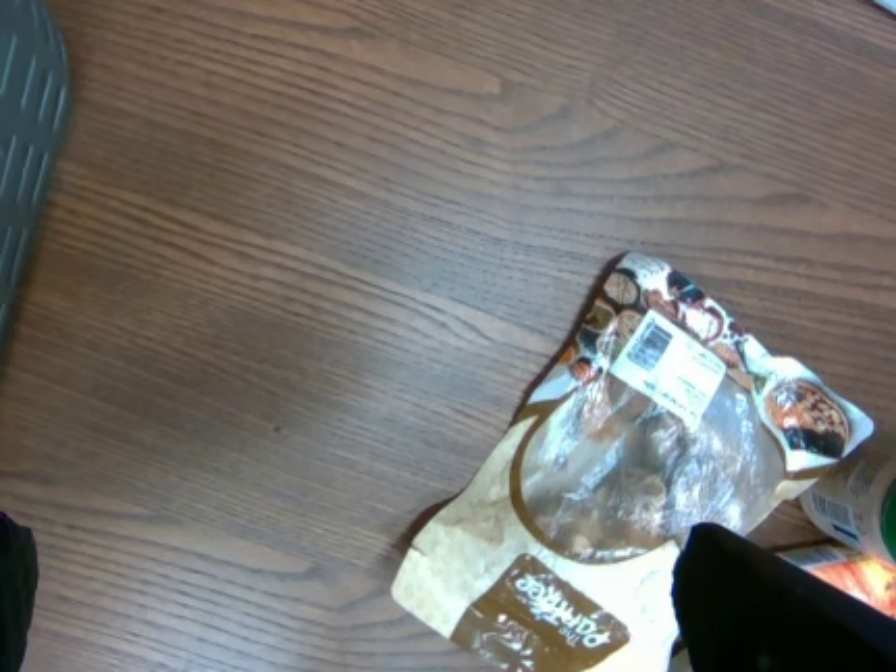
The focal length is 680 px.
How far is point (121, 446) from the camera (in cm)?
36.8
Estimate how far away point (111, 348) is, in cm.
36.4
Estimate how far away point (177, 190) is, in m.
0.361
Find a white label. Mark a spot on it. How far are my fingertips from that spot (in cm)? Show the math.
Where the fingertips would meet: pixel (343, 553), depth: about 9.5 cm
White label: pixel (668, 367), depth: about 34.6 cm
Ahead = object depth - fingertip depth = 34.6 - 9.5 = 25.1 cm
Right of the fingertips: about 16.4 cm
Down from the fingertips: about -0.6 cm
Distance = sqrt(ahead^2 + right^2 + down^2) = sqrt(25.1^2 + 16.4^2 + (-0.6)^2) = 30.0 cm
